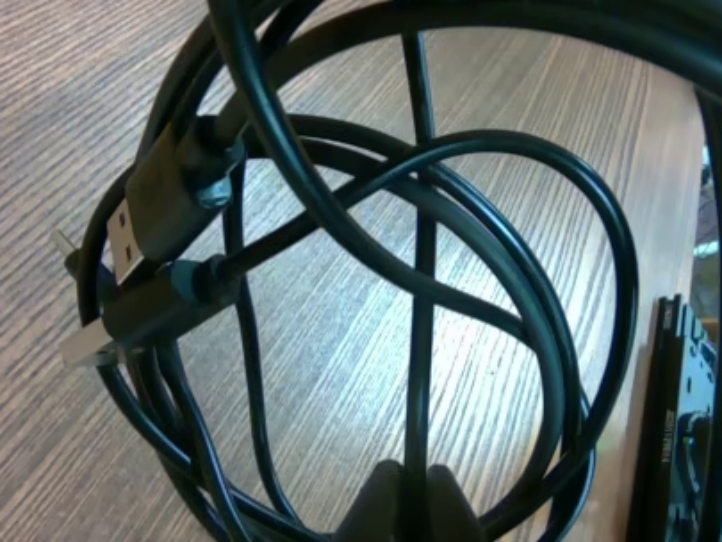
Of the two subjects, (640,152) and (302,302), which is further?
(640,152)

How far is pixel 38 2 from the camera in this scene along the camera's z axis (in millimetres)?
211

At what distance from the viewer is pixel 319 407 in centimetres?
24.4

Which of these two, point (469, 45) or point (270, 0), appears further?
point (469, 45)

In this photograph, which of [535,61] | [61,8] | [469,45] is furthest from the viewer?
[535,61]

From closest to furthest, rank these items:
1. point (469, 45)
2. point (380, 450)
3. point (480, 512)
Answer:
point (380, 450) → point (480, 512) → point (469, 45)

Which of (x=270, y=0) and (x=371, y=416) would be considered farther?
(x=371, y=416)

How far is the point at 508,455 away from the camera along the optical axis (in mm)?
314

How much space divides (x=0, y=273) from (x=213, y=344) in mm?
70

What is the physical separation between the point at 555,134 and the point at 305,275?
27.5 cm

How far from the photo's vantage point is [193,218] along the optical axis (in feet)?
0.300

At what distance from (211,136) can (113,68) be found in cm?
16.1

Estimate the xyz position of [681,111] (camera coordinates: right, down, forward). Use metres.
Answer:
(0.391, -0.195, 0.672)

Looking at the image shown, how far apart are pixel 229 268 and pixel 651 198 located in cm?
54.2

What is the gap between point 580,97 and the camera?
1.589ft

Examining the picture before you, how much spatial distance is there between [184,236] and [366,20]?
4.9 cm

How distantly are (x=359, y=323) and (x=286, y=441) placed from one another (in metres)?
0.064

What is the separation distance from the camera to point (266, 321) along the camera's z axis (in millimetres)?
237

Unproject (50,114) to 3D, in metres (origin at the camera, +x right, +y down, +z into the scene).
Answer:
(-0.103, -0.052, 0.205)

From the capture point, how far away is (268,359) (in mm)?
234

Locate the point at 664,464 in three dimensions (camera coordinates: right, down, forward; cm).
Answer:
(21.8, 13.9, 39.0)

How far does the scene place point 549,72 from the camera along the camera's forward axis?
456 mm

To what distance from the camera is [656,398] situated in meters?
0.432
